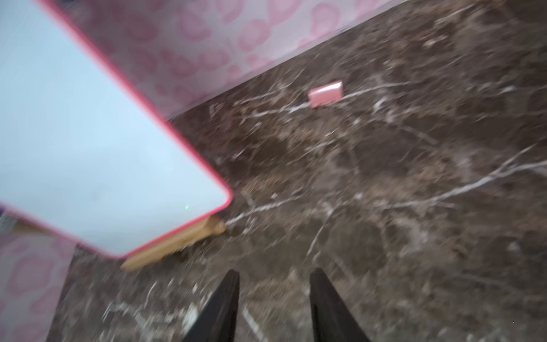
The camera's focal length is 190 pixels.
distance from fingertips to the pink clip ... 11.3 inches
